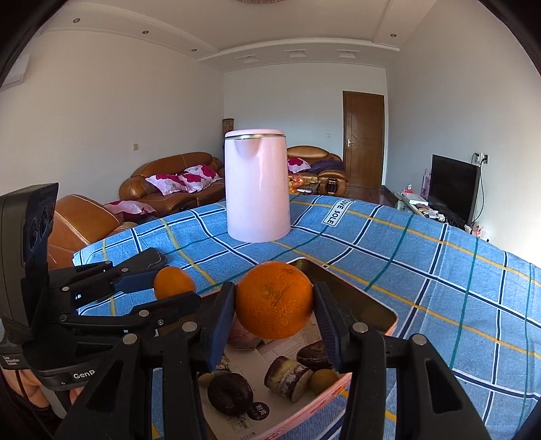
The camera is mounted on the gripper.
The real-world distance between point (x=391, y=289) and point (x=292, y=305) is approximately 228 millimeters.
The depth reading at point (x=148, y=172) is 2200 millimeters.
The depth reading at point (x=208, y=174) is 2841 millimeters.
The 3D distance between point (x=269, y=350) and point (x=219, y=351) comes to 135 millimeters.
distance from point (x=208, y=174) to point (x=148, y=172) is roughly 898 millimeters
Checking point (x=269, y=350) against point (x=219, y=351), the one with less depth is point (x=219, y=351).
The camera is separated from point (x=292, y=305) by 103 millimeters.
